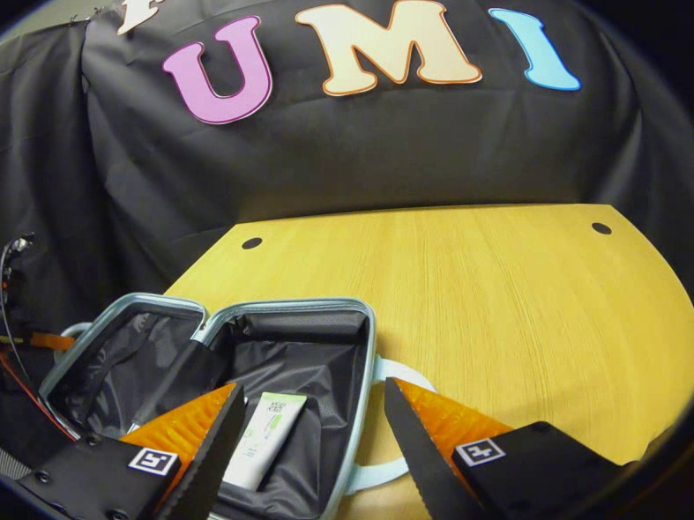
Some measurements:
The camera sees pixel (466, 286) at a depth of 42.8 cm.
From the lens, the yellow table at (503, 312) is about 36.5 cm away.
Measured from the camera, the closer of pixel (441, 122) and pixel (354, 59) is pixel (354, 59).
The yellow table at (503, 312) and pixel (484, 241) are 20.9 cm apart.
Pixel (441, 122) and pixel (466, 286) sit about 41.9 cm from each other.
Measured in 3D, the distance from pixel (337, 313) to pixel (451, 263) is 24.7 cm.
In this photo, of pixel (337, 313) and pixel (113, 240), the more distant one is pixel (113, 240).
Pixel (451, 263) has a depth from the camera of 48.5 cm.
